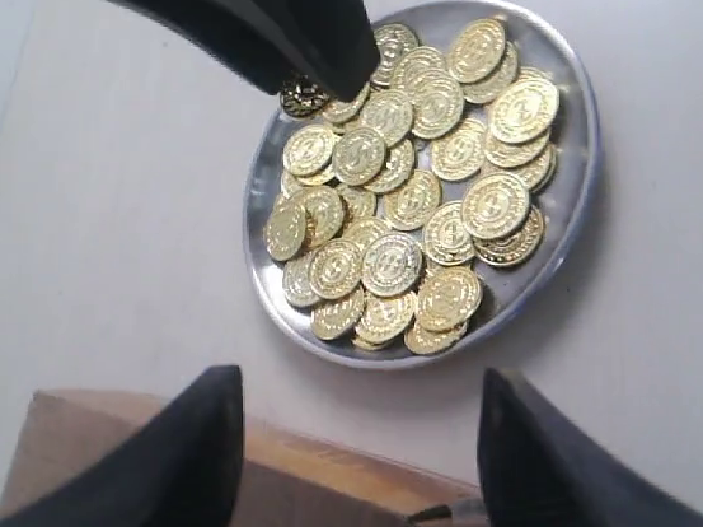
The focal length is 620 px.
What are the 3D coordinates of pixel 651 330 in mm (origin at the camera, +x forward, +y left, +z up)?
(244, -116, -26)

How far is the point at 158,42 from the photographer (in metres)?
0.497

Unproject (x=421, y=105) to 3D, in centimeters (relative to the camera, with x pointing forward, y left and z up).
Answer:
(33.1, -3.7, 8.4)

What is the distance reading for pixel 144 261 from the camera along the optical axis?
43.0 cm

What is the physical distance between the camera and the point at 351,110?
35.3 centimetres

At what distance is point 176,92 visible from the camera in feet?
1.526

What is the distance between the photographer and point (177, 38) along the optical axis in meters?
0.484

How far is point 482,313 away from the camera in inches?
10.85

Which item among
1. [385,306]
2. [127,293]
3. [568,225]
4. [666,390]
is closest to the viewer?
[666,390]

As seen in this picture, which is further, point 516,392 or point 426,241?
point 426,241

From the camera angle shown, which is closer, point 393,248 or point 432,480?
point 432,480

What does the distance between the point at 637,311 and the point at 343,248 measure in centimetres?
14.5

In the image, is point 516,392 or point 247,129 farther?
point 247,129

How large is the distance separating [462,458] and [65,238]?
36.1 centimetres

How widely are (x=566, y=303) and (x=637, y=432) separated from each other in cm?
5.6

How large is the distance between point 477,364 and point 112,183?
0.326m

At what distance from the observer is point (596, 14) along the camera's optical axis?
11.63 inches

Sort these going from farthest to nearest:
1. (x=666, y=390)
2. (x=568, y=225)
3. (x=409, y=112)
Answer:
(x=409, y=112)
(x=568, y=225)
(x=666, y=390)

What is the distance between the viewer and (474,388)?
27.7 centimetres

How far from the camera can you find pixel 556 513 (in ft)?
0.265

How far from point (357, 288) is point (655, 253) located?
0.450 feet

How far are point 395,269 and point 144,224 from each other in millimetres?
216

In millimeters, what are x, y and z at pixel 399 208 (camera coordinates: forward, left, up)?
(323, -25, 29)
